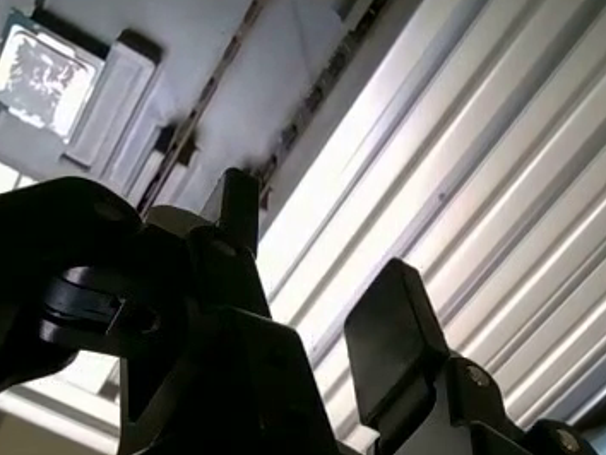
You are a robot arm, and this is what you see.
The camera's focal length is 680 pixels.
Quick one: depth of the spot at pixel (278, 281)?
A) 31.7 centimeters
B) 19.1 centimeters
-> A
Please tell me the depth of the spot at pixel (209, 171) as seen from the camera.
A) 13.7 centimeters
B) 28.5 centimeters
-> B
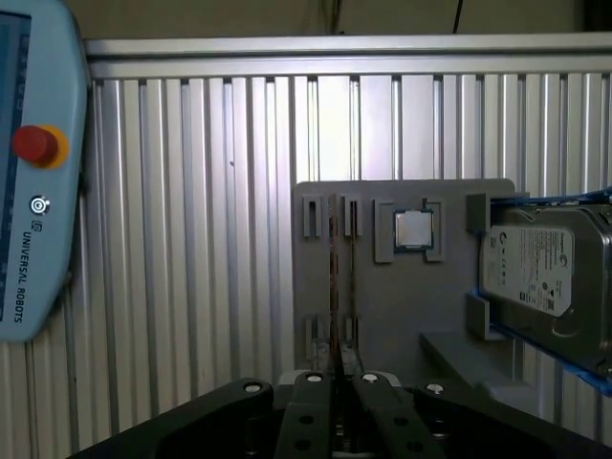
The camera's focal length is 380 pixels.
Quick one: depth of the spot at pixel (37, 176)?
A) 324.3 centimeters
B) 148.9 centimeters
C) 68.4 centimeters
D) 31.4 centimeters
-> D
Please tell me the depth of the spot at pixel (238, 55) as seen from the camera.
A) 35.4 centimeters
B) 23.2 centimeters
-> A
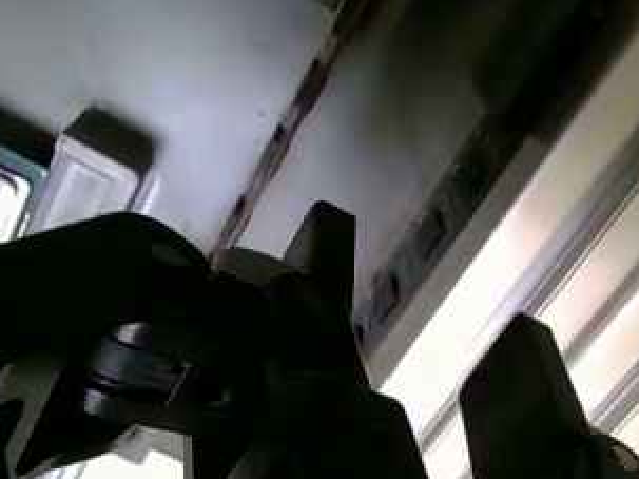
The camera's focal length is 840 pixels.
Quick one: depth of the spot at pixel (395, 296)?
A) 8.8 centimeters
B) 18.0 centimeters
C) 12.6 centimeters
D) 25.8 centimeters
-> B
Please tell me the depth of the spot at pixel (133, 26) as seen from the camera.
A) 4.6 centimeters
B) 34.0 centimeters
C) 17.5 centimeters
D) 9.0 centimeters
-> C
